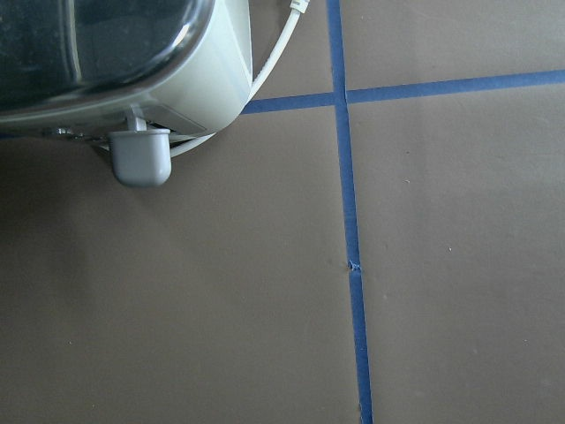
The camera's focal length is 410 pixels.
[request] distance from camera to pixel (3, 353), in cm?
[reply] I'd estimate 34.0 cm.
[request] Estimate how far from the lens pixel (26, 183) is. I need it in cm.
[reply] About 32.7 cm from the camera.
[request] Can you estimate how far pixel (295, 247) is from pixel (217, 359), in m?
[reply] Somewhere around 0.114 m.
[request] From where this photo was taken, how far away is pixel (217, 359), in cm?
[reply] Roughly 34.0 cm from the viewpoint.
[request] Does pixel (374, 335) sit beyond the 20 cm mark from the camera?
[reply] Yes.
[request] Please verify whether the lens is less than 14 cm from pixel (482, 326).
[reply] No.
